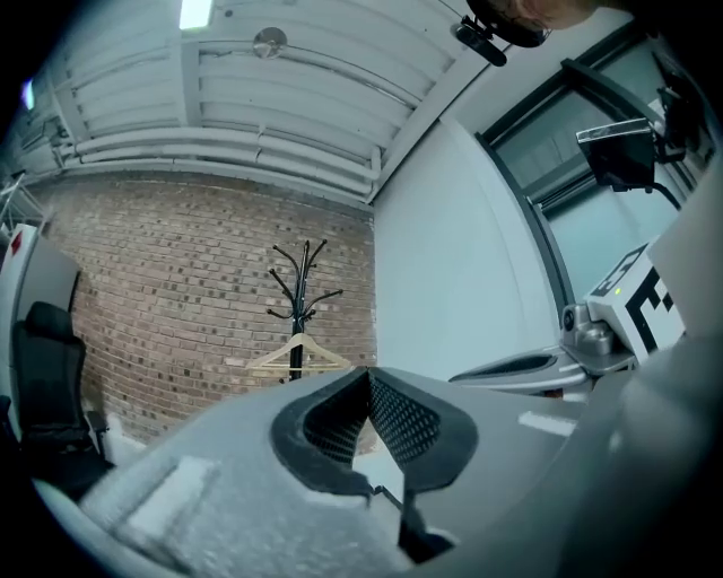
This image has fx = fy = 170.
Determine whether pixel (499, 253) or the rack near (299, 290) is closer to the camera.
Pixel (499, 253)
Taking depth into account, what's the distance between pixel (294, 186) and the rack near (299, 290) (inches)?
44.4 in
the depth at pixel (336, 299) (inches)?
48.9 in
Need depth of pixel (294, 186) from the camera. Answer in inches.
52.6 in
At what distance from the camera does pixel (377, 151) appear (inches)?
51.2 in
Could you estimate how far pixel (258, 353) is from the camera (inches)?
35.8 in
Estimate depth: pixel (223, 218). Answer in inches.
39.8 in
Quick one: depth of pixel (357, 324) (inches)?
49.6 in
